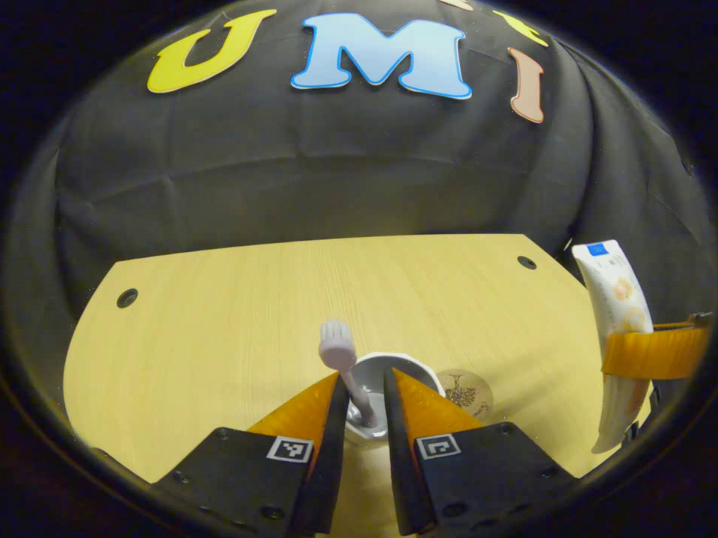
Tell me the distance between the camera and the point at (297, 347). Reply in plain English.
Roughly 28.2 cm from the viewpoint.
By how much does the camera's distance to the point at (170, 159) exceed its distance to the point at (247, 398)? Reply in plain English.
Just about 13.1 cm.
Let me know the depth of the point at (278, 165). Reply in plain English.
Estimated at 41.8 cm.
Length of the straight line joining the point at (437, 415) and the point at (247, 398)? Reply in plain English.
Around 22.1 cm, point to point.
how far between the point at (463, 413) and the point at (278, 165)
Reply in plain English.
It's about 50.2 cm.
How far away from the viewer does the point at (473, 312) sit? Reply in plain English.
35.2 cm, roughly.
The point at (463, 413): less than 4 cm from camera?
Nope.
